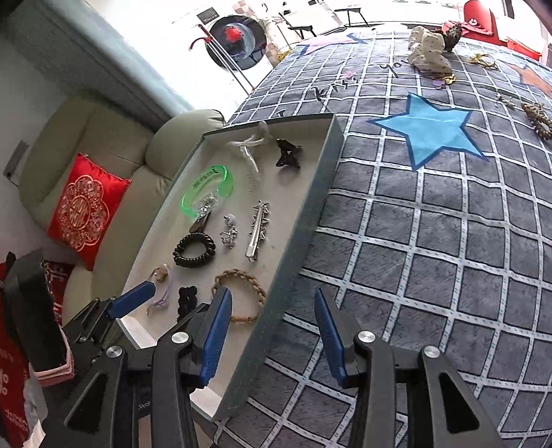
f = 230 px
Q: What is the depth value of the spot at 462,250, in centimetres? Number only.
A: 12.9
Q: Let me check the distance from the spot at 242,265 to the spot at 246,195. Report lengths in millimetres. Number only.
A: 82
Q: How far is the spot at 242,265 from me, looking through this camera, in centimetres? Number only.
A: 21.0
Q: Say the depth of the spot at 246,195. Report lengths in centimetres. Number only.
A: 25.3
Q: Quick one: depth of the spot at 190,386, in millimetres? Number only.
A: 60
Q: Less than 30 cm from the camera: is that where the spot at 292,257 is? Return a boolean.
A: true
